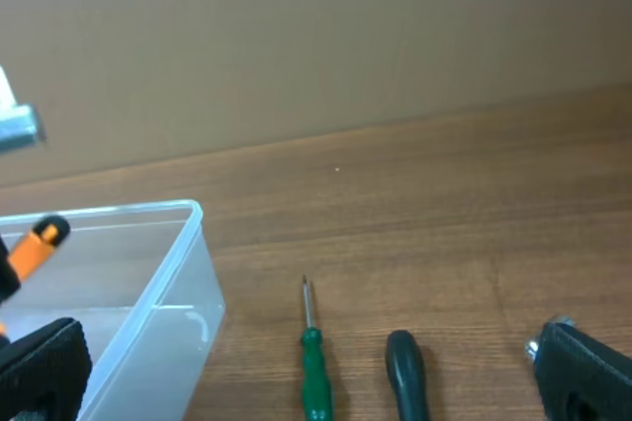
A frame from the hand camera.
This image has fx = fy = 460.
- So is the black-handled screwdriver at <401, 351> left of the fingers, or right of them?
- My answer: right.
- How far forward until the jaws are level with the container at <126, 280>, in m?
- Something like 0.239 m.
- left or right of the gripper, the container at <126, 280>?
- My answer: left.
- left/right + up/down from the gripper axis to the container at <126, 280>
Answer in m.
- Move 0.158 m to the left and 0.169 m down.
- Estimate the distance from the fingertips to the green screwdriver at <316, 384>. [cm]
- 20.9 cm, roughly.
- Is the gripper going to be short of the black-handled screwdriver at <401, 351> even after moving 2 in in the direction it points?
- Yes
